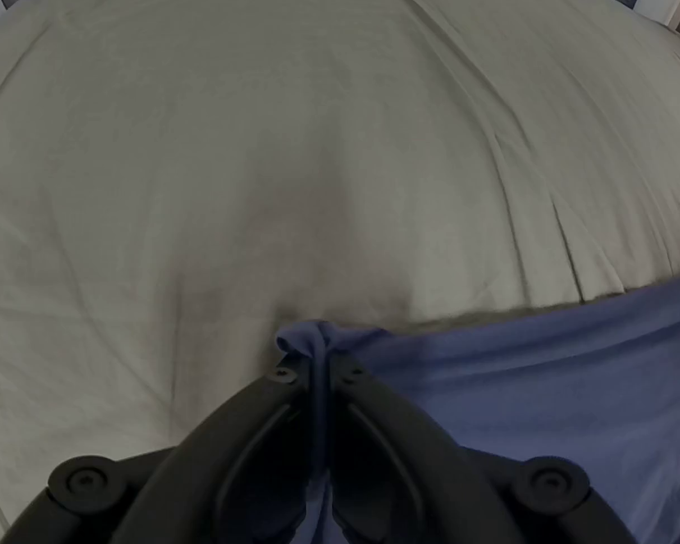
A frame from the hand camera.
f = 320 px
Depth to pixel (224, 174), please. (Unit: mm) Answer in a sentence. Looking through the camera, pixel (224, 174) is about 150 mm away.
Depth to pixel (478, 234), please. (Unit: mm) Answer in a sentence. Looking through the camera, pixel (478, 234) is about 148 mm away.
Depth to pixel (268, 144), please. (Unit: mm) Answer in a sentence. Looking through the camera, pixel (268, 144) is about 157 mm away.
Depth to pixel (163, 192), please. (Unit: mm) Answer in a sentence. Looking through the camera, pixel (163, 192) is about 145 mm away.
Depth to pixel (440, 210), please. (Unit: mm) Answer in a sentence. Looking through the camera, pixel (440, 210) is about 151 mm away.
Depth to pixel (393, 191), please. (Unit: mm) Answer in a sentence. Looking through the camera, pixel (393, 191) is about 152 mm away.
